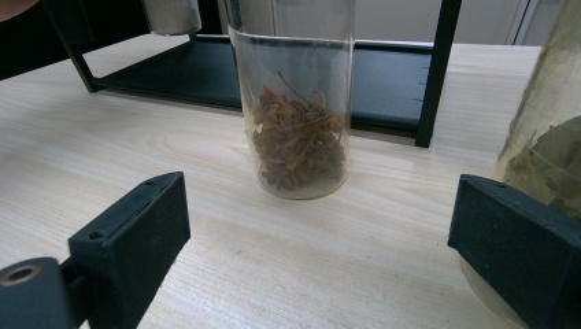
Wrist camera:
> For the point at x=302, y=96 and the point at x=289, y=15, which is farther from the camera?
The point at x=302, y=96
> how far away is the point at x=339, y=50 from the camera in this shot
5.8 in
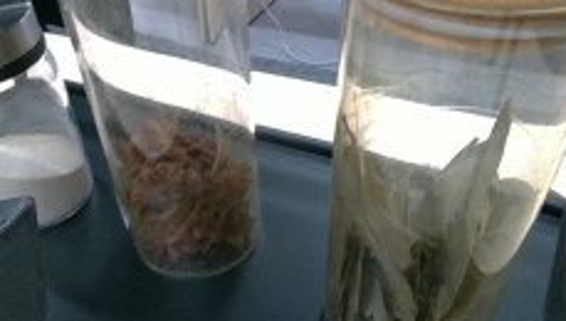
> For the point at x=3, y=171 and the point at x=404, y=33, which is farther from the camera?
The point at x=3, y=171
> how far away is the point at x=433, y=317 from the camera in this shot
7.2 in
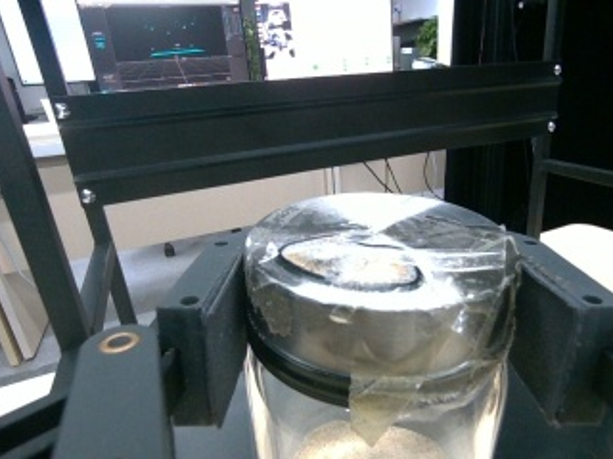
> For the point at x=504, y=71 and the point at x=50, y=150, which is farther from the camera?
The point at x=50, y=150
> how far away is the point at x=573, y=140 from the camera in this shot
46.5 in
